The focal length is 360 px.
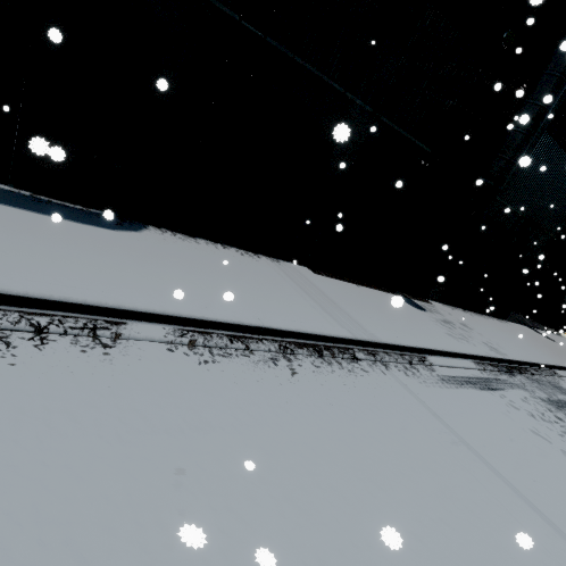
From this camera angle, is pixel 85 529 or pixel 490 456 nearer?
pixel 85 529

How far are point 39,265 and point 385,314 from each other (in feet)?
28.5

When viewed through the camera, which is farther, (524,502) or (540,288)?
(540,288)

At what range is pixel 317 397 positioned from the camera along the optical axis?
18.0 feet

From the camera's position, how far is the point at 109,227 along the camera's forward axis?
7721 mm

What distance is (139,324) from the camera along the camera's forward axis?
5146 millimetres

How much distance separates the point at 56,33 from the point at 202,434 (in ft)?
13.2

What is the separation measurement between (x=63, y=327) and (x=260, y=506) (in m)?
3.12

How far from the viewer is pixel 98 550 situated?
2.44 m

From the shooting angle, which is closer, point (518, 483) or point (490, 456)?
point (518, 483)

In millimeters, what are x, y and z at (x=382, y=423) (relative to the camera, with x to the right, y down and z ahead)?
(1545, 2207, 5568)

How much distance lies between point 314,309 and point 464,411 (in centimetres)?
373

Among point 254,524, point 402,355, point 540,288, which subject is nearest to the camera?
point 254,524

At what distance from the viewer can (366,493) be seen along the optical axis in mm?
4022

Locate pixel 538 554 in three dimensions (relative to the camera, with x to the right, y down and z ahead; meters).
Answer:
(3.12, 3.33, 4.31)

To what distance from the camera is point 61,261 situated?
5466mm

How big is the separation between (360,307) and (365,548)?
288 inches

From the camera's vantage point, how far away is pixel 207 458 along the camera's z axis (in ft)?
11.6

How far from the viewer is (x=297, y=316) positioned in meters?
7.52

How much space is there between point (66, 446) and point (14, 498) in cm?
55

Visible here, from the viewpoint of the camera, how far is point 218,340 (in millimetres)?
5677

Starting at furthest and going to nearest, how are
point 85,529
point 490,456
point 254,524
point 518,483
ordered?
1. point 490,456
2. point 518,483
3. point 254,524
4. point 85,529

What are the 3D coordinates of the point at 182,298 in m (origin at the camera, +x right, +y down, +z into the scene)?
(-1.59, 0.27, 5.70)
